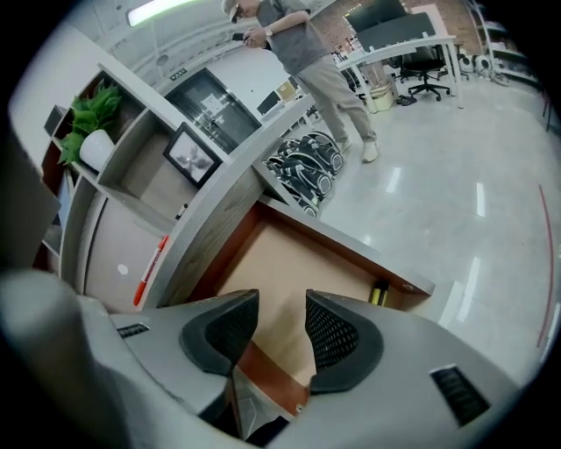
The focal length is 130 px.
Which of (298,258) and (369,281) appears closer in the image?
(369,281)

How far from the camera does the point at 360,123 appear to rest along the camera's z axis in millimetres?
761

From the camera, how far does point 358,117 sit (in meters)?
0.733

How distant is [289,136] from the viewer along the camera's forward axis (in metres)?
2.851

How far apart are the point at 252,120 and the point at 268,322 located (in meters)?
3.697

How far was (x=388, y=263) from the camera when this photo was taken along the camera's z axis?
0.311ft

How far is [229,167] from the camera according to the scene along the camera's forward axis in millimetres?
85

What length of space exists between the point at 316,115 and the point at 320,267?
3.588m

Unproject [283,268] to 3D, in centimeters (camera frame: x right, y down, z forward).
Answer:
(0.4, 6.4, 18.3)

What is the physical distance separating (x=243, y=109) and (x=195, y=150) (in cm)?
338.6

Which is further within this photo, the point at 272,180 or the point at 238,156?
the point at 272,180

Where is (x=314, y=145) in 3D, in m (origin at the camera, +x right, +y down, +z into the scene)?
(0.252, -0.595, 0.900)

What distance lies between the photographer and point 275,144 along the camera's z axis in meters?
2.785

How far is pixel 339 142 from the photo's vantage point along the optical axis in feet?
3.770

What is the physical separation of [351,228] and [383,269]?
723 mm

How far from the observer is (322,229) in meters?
0.130

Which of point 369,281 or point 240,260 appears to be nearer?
point 369,281

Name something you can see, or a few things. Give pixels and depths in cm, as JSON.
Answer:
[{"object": "tan-floored wooden drawer", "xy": [280, 268], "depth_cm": 18.5}]
